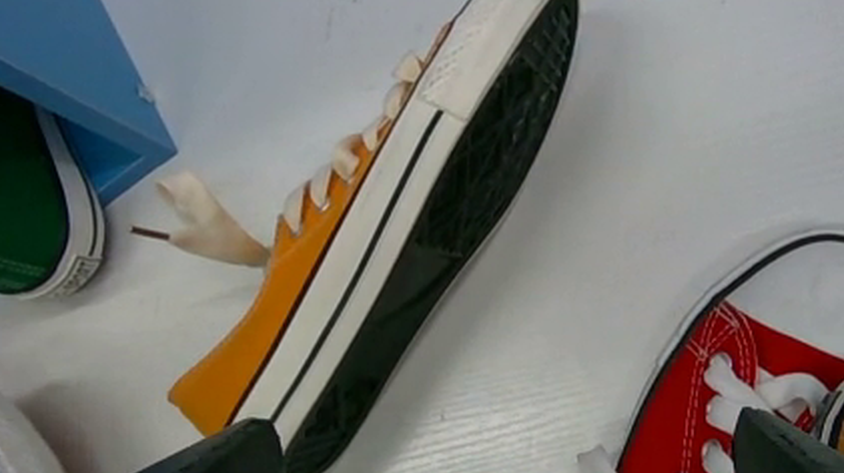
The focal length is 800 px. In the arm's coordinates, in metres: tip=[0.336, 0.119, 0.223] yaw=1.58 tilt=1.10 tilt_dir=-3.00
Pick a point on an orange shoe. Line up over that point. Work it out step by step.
Orange shoe: at (377, 235)
Spot straight below the gripper: (626, 467)
Error right in the picture ≈ -0.080 m
Error up in the picture ≈ 0.083 m
Picture right, in the arm's axes = (cos(yaw), sin(yaw)) = (cos(1.58), sin(1.58)) = (-0.009, 1.000)
Picture up, in the arm's axes = (-sin(yaw), cos(yaw)) = (-1.000, -0.009)
Move = error right × picture right + error up × picture up = -0.080 × (-0.009, 1.000) + 0.083 × (-1.000, -0.009) = (-0.082, -0.081) m
Target = tip + move = (0.336, 0.119) + (-0.082, -0.081) = (0.254, 0.038) m
Length of the move = √((-0.082)² + (-0.081)²) = 0.115 m
Lined up already (within 0.02 m)? 0.115 ≥ 0.02, so no
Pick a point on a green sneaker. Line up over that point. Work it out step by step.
Green sneaker: at (3, 207)
Spot straight below the gripper: (626, 467)
Error right in the picture ≈ -0.273 m
Error up in the picture ≈ 0.120 m
Picture right, in the arm's axes = (cos(yaw), sin(yaw)) = (cos(1.58), sin(1.58)) = (-0.009, 1.000)
Picture up, in the arm's axes = (-sin(yaw), cos(yaw)) = (-1.000, -0.009)
Move = error right × picture right + error up × picture up = -0.273 × (-0.009, 1.000) + 0.120 × (-1.000, -0.009) = (-0.118, -0.274) m
Target = tip + move = (0.336, 0.119) + (-0.118, -0.274) = (0.218, -0.155) m
Length of the move = √((-0.118)² + (-0.274)²) = 0.298 m
Lined up already (within 0.02 m)? 0.298 ≥ 0.02, so no
